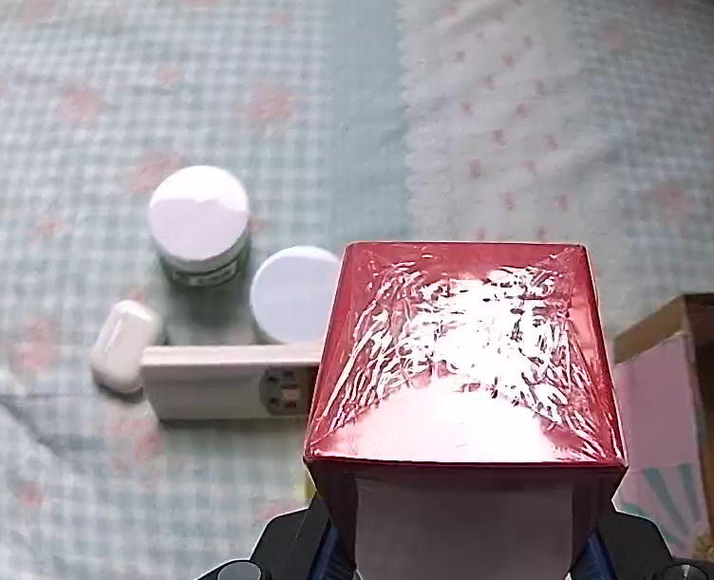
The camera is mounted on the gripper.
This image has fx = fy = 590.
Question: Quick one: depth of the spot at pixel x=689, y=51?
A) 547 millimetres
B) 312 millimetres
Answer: A

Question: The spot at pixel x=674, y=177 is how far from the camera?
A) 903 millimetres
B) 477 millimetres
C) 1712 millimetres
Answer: B

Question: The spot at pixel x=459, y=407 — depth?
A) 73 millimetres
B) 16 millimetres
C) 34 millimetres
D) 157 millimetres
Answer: A

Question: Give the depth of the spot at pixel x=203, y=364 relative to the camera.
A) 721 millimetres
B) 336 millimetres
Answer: B

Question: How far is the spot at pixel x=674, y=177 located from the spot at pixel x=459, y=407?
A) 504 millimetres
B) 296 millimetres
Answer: A

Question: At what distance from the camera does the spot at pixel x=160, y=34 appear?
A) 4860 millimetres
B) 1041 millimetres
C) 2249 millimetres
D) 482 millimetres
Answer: D

